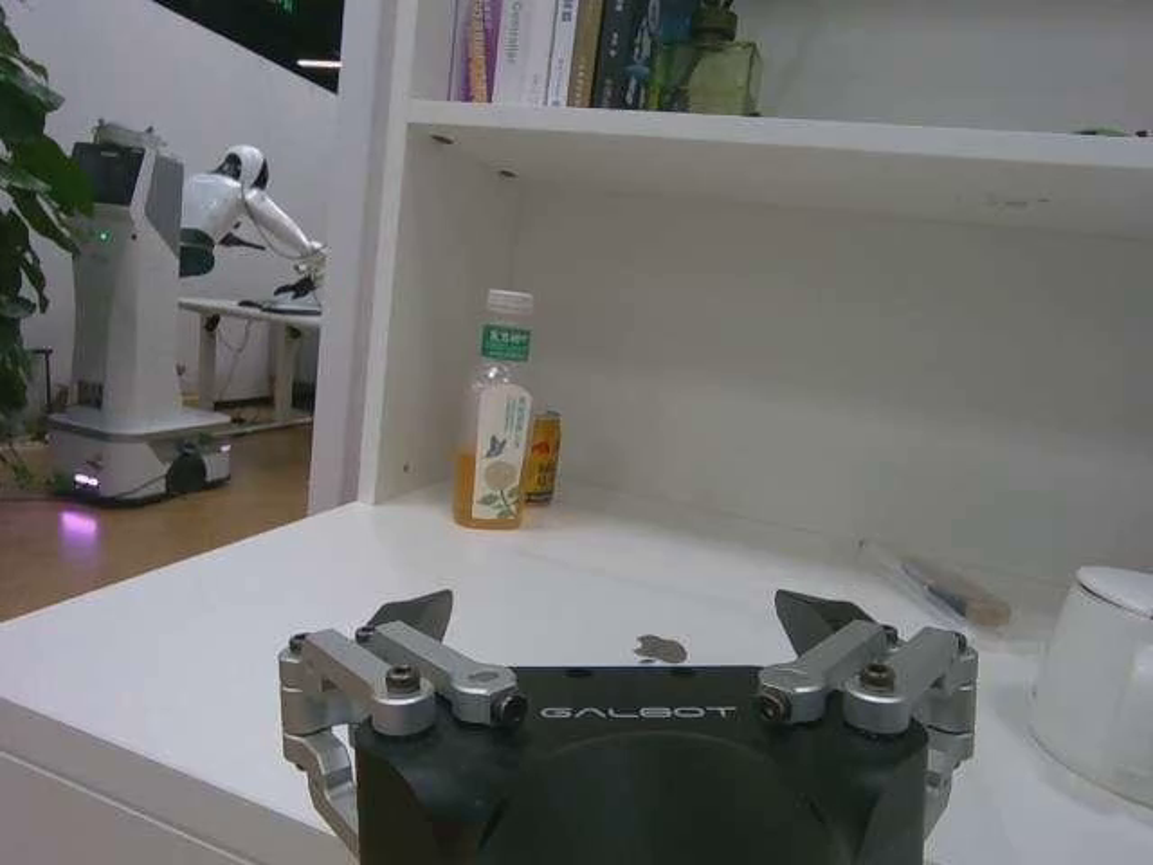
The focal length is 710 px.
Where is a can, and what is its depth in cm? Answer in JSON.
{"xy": [546, 485], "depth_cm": 70.1}
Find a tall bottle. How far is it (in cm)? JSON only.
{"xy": [498, 409], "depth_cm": 59.1}
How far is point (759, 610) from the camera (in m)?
0.490
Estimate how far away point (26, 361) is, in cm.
214.6
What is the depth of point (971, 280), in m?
0.670
